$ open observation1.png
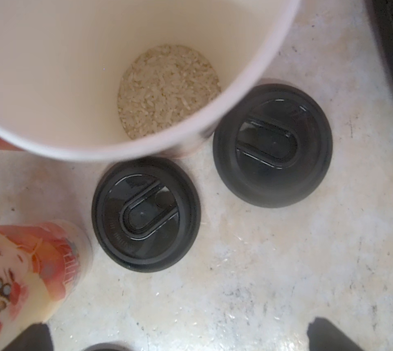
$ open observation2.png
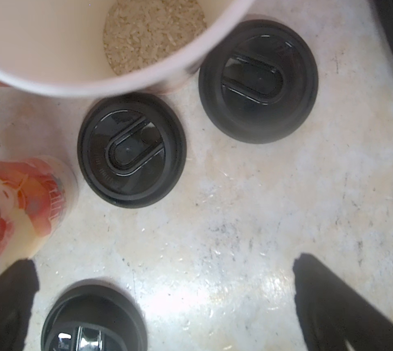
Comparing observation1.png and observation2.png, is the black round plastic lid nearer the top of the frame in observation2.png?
Yes
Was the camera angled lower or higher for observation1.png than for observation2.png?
Higher
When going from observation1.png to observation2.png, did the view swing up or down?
Down
